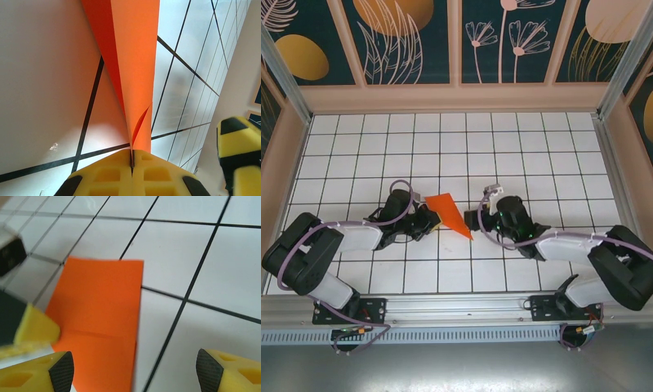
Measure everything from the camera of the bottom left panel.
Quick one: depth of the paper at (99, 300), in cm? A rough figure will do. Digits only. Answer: 22
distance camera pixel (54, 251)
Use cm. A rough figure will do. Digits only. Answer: 31
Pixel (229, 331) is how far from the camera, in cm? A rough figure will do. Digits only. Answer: 15
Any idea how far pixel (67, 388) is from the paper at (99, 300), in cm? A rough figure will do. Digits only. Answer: 14
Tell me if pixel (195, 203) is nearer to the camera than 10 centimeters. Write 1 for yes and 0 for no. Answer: 0
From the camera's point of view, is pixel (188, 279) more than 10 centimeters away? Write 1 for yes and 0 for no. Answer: 1
